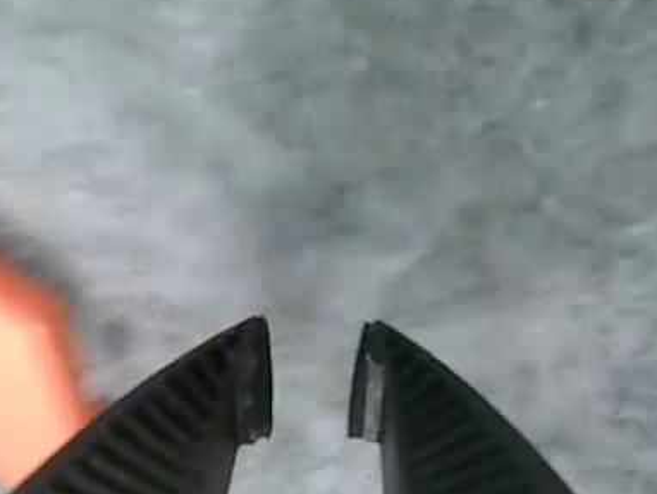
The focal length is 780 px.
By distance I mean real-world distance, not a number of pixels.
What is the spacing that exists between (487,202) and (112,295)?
0.063 m

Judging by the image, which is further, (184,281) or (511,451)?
(184,281)

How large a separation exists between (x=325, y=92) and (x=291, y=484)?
3.03 inches

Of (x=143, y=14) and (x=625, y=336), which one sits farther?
(x=625, y=336)

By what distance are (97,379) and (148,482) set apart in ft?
0.165

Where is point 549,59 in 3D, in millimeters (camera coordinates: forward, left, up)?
(109, -31, 26)

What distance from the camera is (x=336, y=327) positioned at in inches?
5.18

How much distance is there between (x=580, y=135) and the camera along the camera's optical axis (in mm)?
114

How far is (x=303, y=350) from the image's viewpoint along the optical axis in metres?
0.134

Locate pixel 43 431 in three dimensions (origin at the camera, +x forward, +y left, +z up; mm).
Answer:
(134, 49, -31)

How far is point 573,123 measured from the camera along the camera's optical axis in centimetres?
11.3

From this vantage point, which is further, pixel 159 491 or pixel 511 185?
pixel 511 185

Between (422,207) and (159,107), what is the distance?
0.140ft

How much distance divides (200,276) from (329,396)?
0.106 feet

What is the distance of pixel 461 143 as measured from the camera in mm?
115

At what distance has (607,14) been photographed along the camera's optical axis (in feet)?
0.347

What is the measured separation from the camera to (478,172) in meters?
0.118

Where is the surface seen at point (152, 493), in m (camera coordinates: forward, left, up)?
(0.091, 0.020, -0.028)

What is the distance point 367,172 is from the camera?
0.387 ft

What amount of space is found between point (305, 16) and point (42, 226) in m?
0.054

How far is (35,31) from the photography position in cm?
10.9
